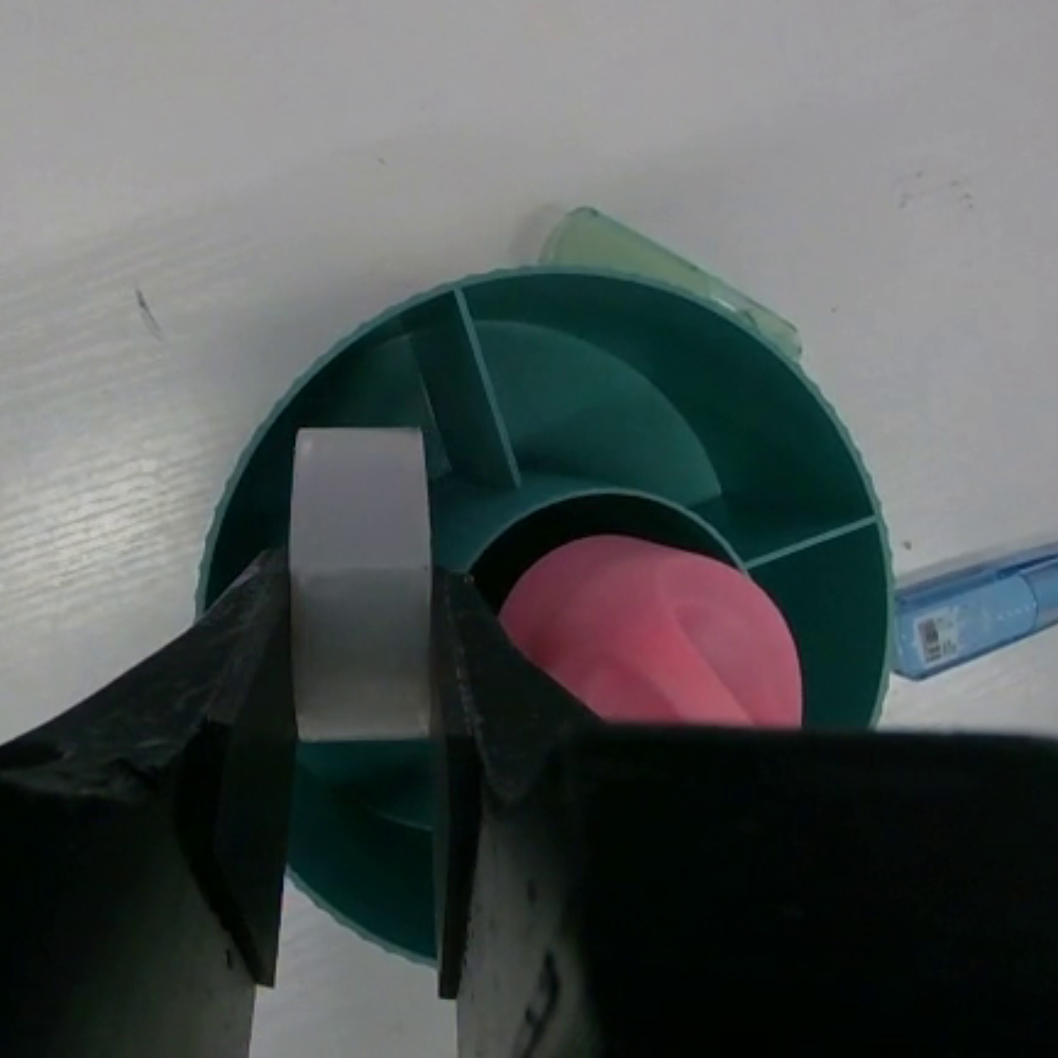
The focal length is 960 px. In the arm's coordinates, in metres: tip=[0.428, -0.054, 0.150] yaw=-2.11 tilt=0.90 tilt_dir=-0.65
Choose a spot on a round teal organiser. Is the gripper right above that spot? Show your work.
Round teal organiser: pixel (582, 399)
Spot straight below the gripper: (366, 587)
Offset right in the picture ≈ 0.067 m
Offset up in the picture ≈ 0.040 m
Picture right, in the arm's axes = (cos(yaw), sin(yaw)) = (cos(-2.11), sin(-2.11)) = (-0.513, -0.858)
Picture up, in the arm's axes = (-sin(yaw), cos(yaw)) = (0.858, -0.513)
Move = offset right × picture right + offset up × picture up = 0.067 × (-0.513, -0.858) + 0.040 × (0.858, -0.513) = (0.000, -0.078) m
New position = tip + move = (0.428, -0.054) + (0.000, -0.078) = (0.428, -0.132) m
Length of the move = √(0.000² + (-0.078)²) = 0.078 m
Lined up (within 0.02 m)? 0.078 ≥ 0.02, so no
